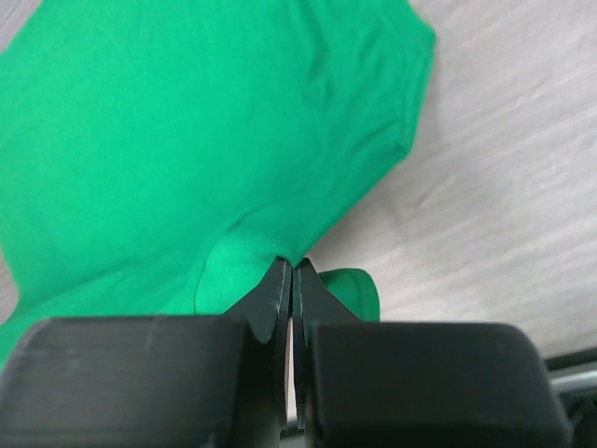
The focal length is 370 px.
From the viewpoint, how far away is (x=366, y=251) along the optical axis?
0.313m

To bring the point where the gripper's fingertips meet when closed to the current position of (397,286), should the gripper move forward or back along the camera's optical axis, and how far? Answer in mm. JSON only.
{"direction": "forward", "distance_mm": 158}

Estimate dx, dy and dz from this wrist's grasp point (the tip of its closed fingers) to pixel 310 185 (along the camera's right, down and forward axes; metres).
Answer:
(0.012, -0.052, 0.172)

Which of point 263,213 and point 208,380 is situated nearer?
point 208,380

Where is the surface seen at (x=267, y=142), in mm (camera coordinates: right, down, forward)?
(-29, -73, 329)

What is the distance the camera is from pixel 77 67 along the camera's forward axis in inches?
15.95

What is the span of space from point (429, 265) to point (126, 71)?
35.7cm

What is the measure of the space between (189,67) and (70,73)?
168 millimetres

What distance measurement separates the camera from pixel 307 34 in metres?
0.300

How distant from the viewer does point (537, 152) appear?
25.7 cm

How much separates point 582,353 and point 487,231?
110 millimetres

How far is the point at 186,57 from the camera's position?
35.0 cm

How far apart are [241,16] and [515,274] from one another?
31.3 centimetres

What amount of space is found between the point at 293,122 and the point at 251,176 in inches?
2.49

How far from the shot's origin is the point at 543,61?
249mm

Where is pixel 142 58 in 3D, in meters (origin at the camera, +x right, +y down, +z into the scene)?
(-0.161, -0.169, 0.370)

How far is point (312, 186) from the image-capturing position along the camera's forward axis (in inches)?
12.64

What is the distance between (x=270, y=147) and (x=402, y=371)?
309mm

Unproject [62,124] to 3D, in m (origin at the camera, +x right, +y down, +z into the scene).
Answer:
(-0.281, -0.117, 0.427)

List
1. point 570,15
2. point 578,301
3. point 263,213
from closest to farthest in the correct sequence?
1. point 570,15
2. point 578,301
3. point 263,213

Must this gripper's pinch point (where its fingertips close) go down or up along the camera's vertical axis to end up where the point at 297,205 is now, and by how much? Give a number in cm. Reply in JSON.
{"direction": "up", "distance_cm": 3.4}

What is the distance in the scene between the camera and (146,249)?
1.316 feet

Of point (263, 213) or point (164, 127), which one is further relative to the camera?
point (164, 127)

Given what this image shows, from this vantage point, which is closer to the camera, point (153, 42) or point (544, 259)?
point (544, 259)

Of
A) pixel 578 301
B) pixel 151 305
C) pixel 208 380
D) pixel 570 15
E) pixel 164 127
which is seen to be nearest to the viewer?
pixel 208 380

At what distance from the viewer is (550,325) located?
0.885 ft

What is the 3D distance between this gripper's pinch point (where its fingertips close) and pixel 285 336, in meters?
0.068
